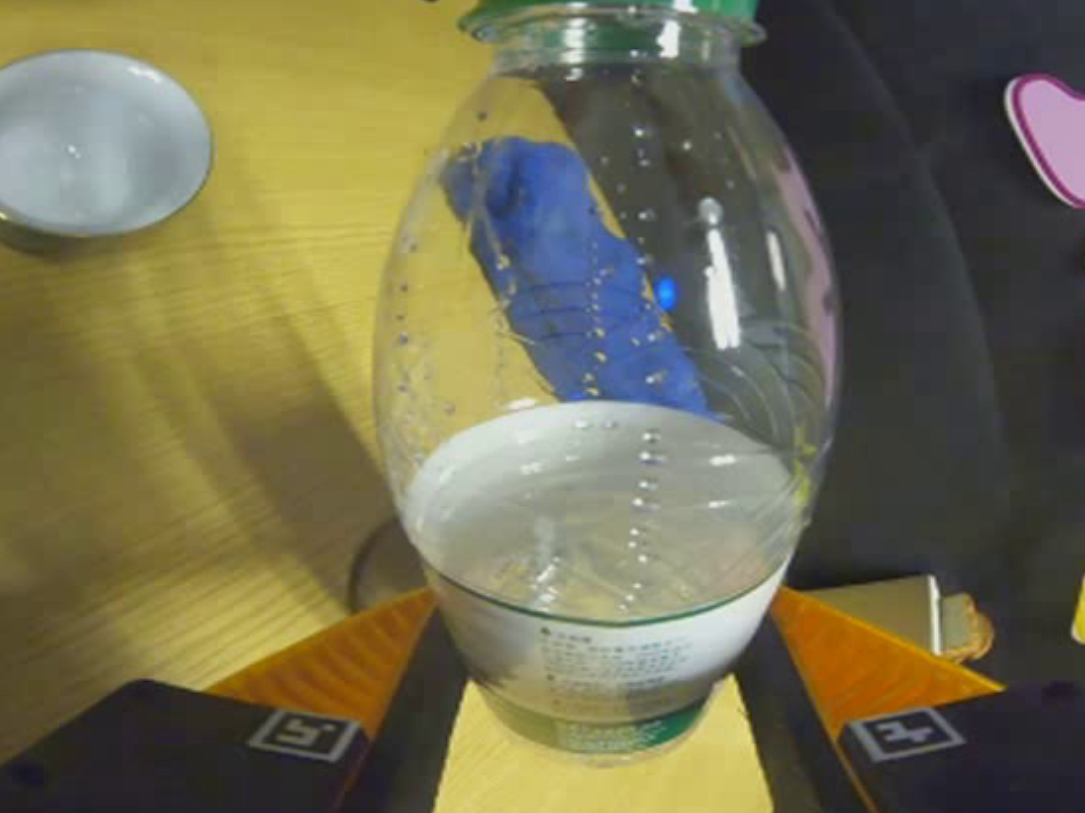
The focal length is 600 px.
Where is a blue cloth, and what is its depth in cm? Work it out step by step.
Position in the image: (559, 266)
Opposite edges: (509, 321), (638, 256)
Size in pixels = √((638 − 509)² + (321 − 256)²) = 144 px
Real size ≈ 1.8 cm
Depth = focal length × real size / size in pixels = 600 × 1.8 / 144 = 7.5 cm
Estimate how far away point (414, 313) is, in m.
0.077
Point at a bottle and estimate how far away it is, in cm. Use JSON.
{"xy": [602, 384], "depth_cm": 7.2}
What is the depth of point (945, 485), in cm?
46.8
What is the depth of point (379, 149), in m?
0.273
